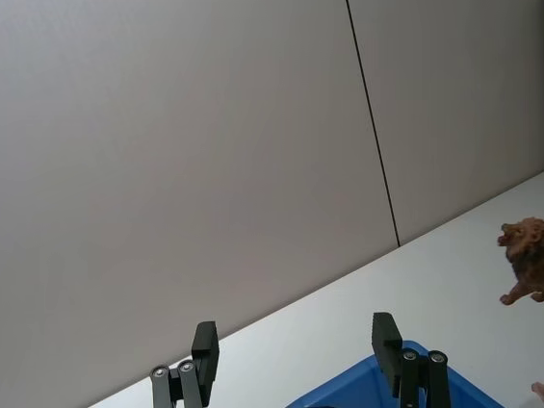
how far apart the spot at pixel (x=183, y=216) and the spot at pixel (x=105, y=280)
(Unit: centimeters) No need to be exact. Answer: approximately 13 centimeters
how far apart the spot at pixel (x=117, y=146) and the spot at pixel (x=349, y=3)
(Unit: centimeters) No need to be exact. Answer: approximately 39 centimeters
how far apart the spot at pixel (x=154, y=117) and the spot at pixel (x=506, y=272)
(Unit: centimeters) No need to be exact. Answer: approximately 53 centimeters
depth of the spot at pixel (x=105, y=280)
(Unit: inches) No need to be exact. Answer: approximately 20 inches
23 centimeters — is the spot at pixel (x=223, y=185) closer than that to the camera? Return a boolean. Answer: false
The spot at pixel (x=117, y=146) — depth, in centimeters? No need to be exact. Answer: approximately 48 centimeters
